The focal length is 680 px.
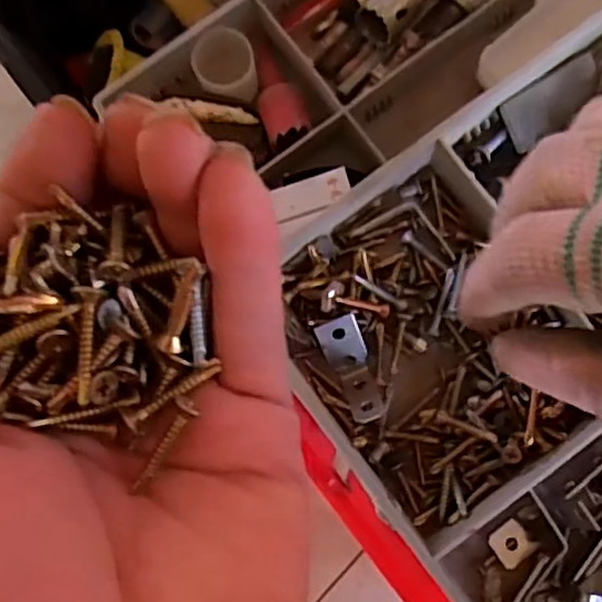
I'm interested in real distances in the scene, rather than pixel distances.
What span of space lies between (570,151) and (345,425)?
0.456 ft

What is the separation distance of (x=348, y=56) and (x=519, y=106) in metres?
0.14

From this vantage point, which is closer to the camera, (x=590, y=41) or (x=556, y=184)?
(x=556, y=184)

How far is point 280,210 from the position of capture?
0.35m

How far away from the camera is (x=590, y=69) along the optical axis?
0.28 meters

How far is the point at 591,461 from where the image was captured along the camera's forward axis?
27.3 cm

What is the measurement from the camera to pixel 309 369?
0.28 m

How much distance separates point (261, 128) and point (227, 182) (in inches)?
9.72

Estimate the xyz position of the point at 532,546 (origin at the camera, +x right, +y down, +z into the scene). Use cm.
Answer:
(9.4, 10.0, 27.2)

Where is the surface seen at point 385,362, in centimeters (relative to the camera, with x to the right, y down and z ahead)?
(3.5, 2.6, 28.0)

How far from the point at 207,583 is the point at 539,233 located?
0.12 m

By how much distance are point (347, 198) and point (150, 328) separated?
0.448ft

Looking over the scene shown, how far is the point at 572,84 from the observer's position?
0.28 m

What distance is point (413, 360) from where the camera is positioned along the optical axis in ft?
0.93

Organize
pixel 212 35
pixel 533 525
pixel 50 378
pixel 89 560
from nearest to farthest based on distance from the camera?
pixel 89 560 → pixel 50 378 → pixel 533 525 → pixel 212 35

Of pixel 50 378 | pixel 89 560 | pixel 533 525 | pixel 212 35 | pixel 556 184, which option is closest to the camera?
pixel 89 560

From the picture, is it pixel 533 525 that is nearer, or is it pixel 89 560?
pixel 89 560

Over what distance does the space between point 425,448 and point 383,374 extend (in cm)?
3.4

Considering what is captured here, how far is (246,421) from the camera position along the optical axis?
159 millimetres

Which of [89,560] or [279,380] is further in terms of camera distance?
[279,380]

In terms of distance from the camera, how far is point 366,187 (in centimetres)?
27.8

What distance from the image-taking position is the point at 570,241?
16.7cm

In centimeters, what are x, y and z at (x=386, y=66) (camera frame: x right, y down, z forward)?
(4.6, -12.6, 36.9)
